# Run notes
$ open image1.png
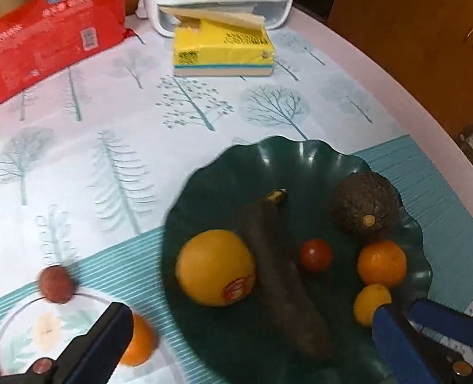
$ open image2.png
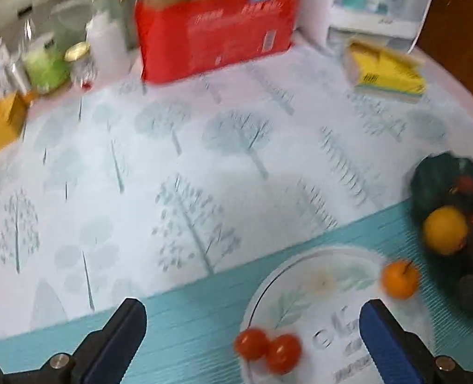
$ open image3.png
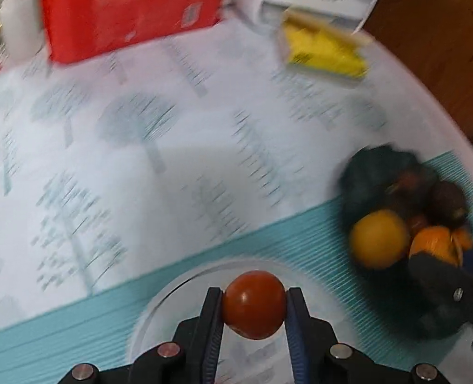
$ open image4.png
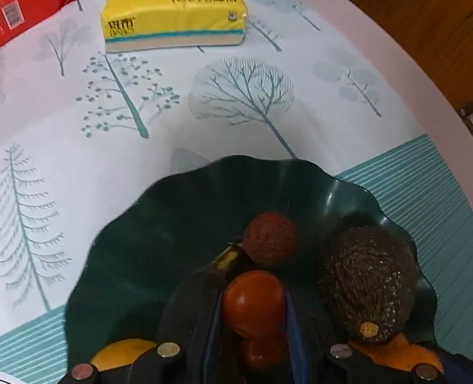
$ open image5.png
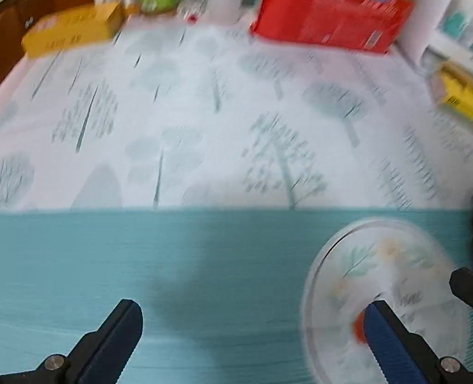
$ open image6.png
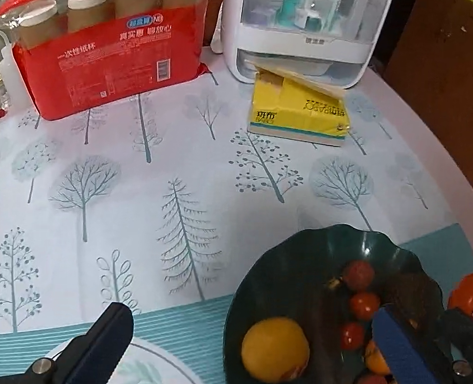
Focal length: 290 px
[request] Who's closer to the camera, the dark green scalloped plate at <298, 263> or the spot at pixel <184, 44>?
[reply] The dark green scalloped plate at <298, 263>
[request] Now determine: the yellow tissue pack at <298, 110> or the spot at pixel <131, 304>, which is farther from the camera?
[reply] The yellow tissue pack at <298, 110>
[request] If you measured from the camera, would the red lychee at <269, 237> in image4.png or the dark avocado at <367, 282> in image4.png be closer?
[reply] The dark avocado
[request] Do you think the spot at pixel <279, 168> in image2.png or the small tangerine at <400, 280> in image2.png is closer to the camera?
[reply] The small tangerine at <400, 280> in image2.png
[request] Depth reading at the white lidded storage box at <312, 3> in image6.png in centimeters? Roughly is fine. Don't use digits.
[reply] Thirty-seven centimetres
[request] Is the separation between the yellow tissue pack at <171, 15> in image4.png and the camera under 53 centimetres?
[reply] Yes
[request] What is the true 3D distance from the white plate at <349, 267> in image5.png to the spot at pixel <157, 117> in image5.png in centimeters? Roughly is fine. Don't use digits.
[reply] Twenty-five centimetres
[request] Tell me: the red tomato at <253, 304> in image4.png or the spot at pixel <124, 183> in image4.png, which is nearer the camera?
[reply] The red tomato at <253, 304> in image4.png
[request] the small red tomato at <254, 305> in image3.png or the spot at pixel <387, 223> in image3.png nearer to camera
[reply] The small red tomato at <254, 305> in image3.png
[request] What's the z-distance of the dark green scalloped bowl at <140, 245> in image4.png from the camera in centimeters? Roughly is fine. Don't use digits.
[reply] Fifteen centimetres
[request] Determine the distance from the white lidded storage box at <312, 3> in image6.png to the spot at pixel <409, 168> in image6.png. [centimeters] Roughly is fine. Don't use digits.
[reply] Thirty centimetres
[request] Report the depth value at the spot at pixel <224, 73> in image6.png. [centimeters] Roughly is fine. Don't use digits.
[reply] Forty-eight centimetres
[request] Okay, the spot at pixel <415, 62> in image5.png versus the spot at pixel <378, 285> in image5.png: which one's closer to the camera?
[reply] The spot at pixel <378, 285> in image5.png
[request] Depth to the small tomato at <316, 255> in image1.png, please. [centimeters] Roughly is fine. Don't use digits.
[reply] Twenty-one centimetres
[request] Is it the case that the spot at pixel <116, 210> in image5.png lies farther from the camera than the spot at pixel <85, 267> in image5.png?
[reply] Yes
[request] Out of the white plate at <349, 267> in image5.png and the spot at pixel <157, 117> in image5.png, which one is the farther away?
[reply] The spot at pixel <157, 117> in image5.png
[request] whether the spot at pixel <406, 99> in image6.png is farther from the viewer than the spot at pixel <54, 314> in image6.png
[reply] Yes
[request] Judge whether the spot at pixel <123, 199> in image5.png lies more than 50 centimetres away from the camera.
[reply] No
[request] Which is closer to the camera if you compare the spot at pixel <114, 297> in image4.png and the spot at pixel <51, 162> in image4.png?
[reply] The spot at pixel <114, 297> in image4.png
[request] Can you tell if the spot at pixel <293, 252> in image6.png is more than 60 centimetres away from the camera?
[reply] No
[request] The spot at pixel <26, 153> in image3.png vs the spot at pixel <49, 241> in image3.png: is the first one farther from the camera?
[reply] Yes
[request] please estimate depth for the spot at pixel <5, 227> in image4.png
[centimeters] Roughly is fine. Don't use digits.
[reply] Sixteen centimetres
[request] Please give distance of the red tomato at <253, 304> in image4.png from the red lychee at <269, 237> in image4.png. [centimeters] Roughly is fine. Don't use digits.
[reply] Six centimetres
